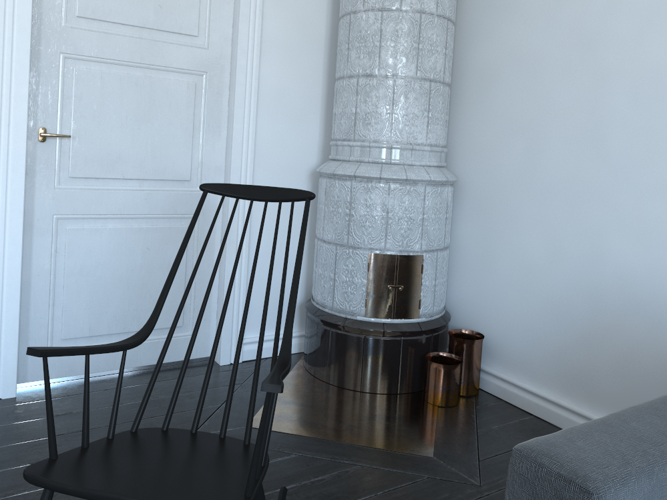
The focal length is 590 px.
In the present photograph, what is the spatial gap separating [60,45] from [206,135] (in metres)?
0.78

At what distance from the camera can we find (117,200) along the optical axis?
2757mm

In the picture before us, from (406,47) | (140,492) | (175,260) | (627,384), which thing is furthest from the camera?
(406,47)

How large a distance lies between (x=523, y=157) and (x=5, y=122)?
228 centimetres

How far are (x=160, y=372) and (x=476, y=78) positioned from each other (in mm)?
2166

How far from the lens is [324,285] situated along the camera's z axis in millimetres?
2979

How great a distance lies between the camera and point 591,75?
2.41 m

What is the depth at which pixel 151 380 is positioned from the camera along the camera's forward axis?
5.63 feet

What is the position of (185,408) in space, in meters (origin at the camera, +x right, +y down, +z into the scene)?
(-0.63, 0.67, 2.61)

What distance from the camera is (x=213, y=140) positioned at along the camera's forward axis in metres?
2.95

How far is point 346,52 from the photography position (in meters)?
2.83

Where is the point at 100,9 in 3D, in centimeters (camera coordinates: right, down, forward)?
(-106, -109, 255)

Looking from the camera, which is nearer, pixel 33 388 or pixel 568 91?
pixel 568 91

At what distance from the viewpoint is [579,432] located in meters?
1.49

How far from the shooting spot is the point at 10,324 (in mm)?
2541

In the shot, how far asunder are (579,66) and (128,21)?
204 cm

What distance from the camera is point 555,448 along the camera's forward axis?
4.59 feet

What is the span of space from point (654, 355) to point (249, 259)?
6.21 feet

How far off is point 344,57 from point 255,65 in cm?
46

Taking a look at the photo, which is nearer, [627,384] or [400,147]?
[627,384]

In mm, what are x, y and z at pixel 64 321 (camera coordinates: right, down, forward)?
(-1223, 320, 2736)

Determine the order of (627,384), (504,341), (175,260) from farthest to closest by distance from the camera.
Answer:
(504,341) > (627,384) > (175,260)
